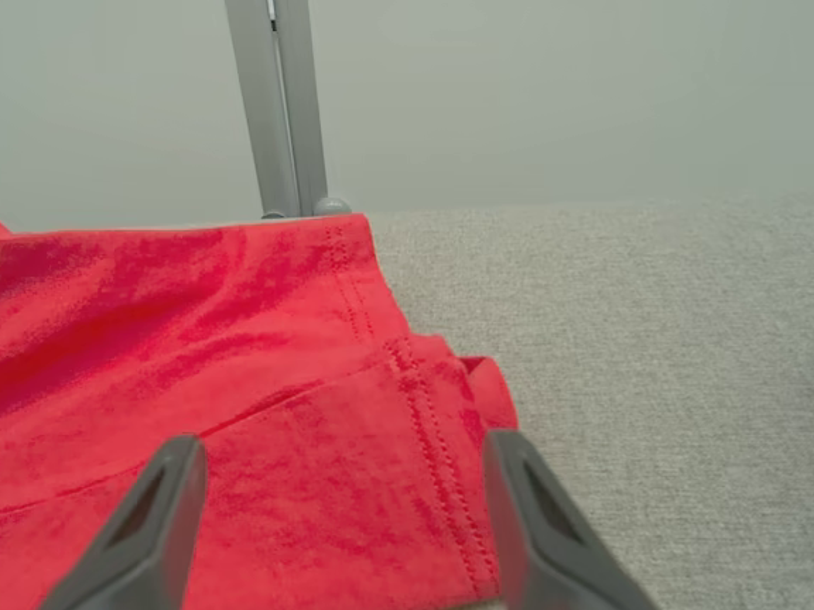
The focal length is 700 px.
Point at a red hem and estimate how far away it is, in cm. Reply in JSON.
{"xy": [433, 456], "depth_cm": 18.3}
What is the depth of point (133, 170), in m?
0.72
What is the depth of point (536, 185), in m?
0.69
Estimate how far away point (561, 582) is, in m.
0.08
